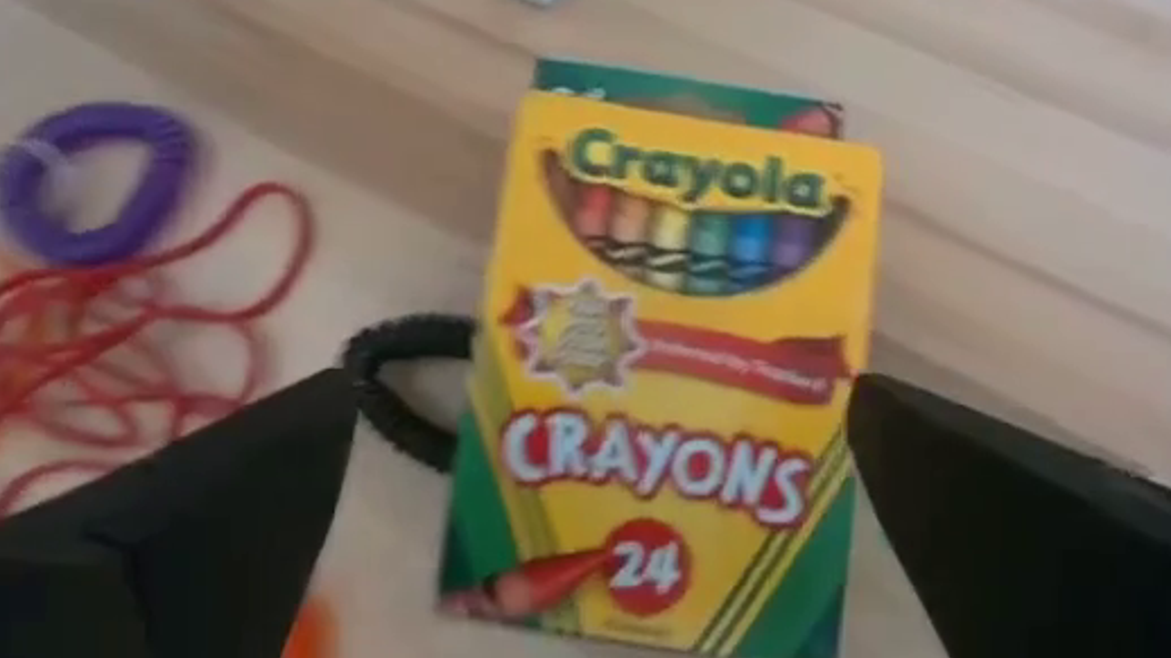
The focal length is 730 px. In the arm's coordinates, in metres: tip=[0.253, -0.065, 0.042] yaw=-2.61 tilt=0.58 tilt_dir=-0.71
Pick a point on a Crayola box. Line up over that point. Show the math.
Crayola box: pixel (649, 527)
Going straight down, the gripper lands at: (628, 400)
Error right in the image ~ 0.003 m
Error up in the image ~ -0.020 m
Image right, in the arm's axes = (cos(yaw), sin(yaw)) = (cos(-2.61), sin(-2.61)) = (-0.862, -0.507)
Image up, in the arm's axes = (-sin(yaw), cos(yaw)) = (0.507, -0.862)
Move = error right * image right + error up * image up = 0.003 * (-0.862, -0.507) + (-0.020) * (0.507, -0.862) = (-0.013, 0.016) m
Goal = tip + move = (0.253, -0.065) + (-0.013, 0.016) = (0.240, -0.049) m
Length of the move = sqrt((-0.013)**2 + 0.016**2) = 0.021 m
Lined up before the move (within 0.02 m)? 0.021 >= 0.02, so no
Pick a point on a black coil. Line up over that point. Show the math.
Black coil: pixel (419, 335)
Going straight down, the gripper lands at: (628, 400)
Error right in the image ~ -0.050 m
Error up in the image ~ 0.016 m
Image right, in the arm's axes = (cos(yaw), sin(yaw)) = (cos(-2.61), sin(-2.61)) = (-0.862, -0.507)
Image up, in the arm's axes = (-sin(yaw), cos(yaw)) = (0.507, -0.862)
Move = error right * image right + error up * image up = -0.050 * (-0.862, -0.507) + 0.016 * (0.507, -0.862) = (0.051, 0.012) m
Goal = tip + move = (0.253, -0.065) + (0.051, 0.012) = (0.304, -0.053) m
Length of the move = sqrt(0.051**2 + 0.012**2) = 0.052 m
Lined up before the move (within 0.02 m)? 0.052 >= 0.02, so no
